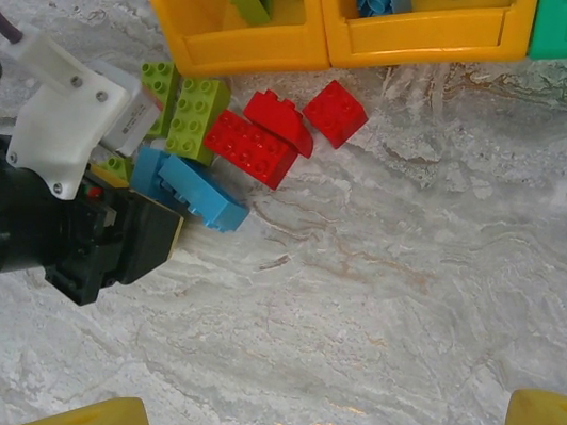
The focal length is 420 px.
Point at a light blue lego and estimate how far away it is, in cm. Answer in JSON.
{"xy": [182, 176], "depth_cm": 29.7}
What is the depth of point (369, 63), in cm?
26.8
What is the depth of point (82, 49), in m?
0.39
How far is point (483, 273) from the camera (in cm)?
25.8
